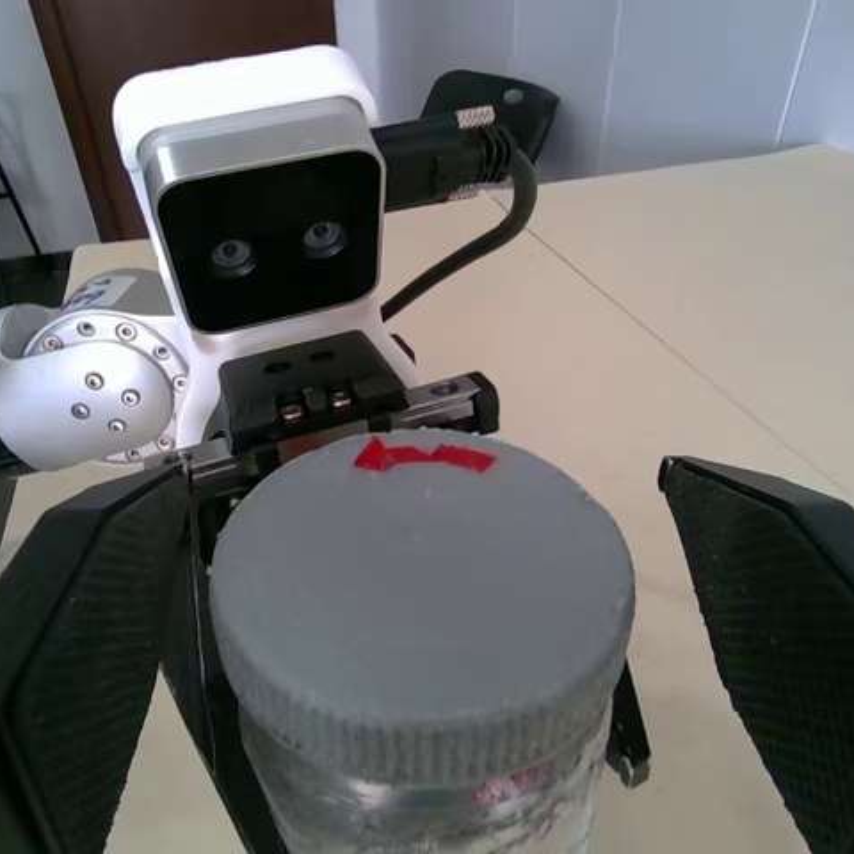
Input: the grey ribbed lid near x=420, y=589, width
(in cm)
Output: 4.4 centimeters
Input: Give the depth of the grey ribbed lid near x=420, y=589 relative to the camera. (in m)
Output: 0.073 meters
